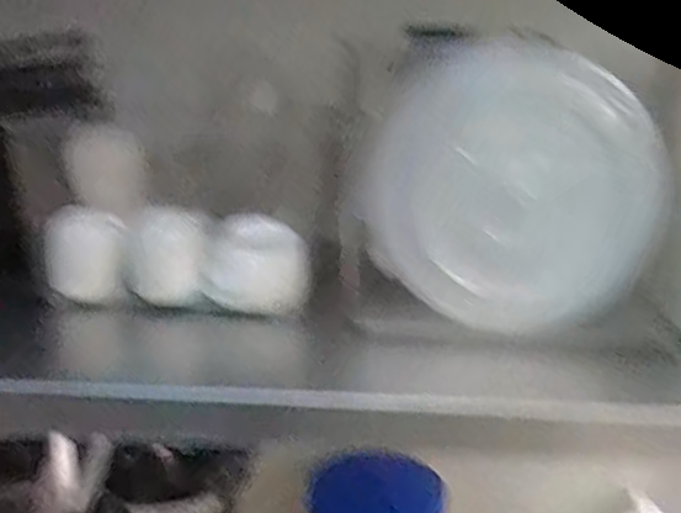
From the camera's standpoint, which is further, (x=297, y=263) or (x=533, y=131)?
(x=297, y=263)

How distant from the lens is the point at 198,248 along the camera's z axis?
1.465 feet

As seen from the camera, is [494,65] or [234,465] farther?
[234,465]

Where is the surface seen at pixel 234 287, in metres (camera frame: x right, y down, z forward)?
(-0.063, 0.019, 0.449)

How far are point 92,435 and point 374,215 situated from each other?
1.134 feet

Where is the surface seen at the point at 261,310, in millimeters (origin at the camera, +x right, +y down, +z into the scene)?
(-47, 32, 444)

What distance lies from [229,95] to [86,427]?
0.29m

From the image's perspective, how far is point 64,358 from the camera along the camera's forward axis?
1.527 ft

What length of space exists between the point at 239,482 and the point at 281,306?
27.9 cm

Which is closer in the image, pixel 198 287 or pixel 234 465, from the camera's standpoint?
pixel 198 287

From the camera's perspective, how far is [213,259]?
449 millimetres

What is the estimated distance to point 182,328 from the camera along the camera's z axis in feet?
1.47

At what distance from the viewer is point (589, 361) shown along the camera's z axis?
40.6 cm

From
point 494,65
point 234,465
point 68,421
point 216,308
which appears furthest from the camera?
point 234,465

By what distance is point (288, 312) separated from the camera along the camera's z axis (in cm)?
44.4

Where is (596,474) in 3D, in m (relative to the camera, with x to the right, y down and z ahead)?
(0.235, 0.199, 0.686)

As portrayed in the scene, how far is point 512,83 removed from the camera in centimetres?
37.2

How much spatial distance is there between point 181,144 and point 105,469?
0.904 feet

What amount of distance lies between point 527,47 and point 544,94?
2.5 cm

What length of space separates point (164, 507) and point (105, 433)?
7.6 centimetres

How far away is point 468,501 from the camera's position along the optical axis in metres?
0.68

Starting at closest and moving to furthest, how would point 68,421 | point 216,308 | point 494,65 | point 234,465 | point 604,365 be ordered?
point 494,65 < point 604,365 < point 216,308 < point 68,421 < point 234,465

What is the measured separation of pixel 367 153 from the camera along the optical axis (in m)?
0.39
